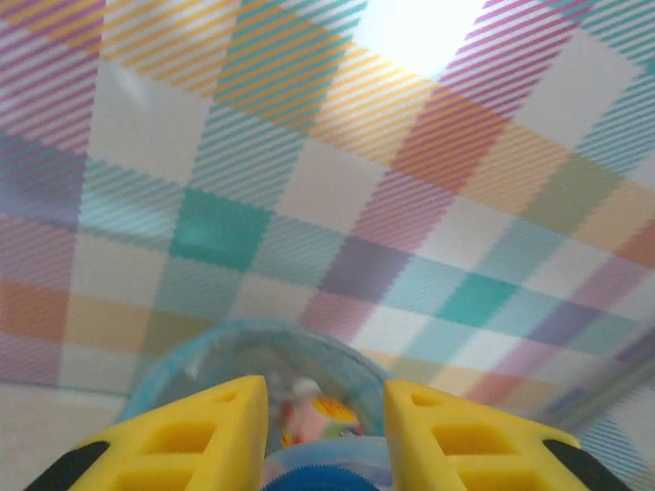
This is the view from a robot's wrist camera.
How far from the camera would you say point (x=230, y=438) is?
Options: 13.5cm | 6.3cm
6.3cm
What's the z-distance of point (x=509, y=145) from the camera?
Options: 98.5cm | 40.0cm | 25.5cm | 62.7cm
40.0cm
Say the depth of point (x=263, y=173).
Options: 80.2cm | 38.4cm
38.4cm
